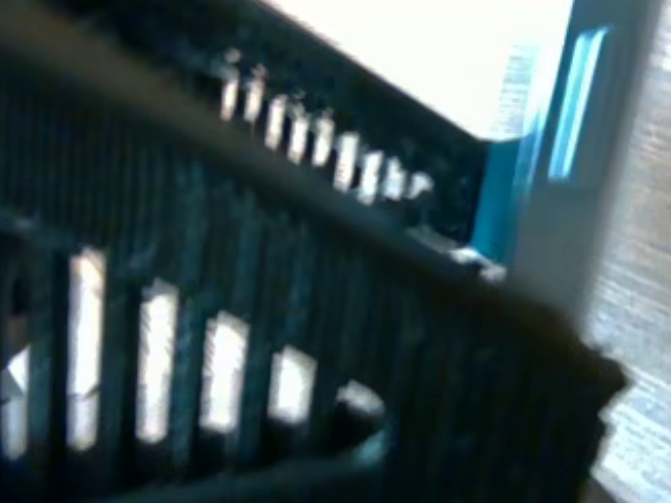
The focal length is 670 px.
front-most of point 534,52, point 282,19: Point 282,19.
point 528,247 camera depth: 2.6in.
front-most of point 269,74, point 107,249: Point 107,249.
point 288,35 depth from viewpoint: 4.5in.
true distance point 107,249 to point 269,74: 3.1in.
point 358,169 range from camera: 4.6in.
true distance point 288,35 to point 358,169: 1.0in.
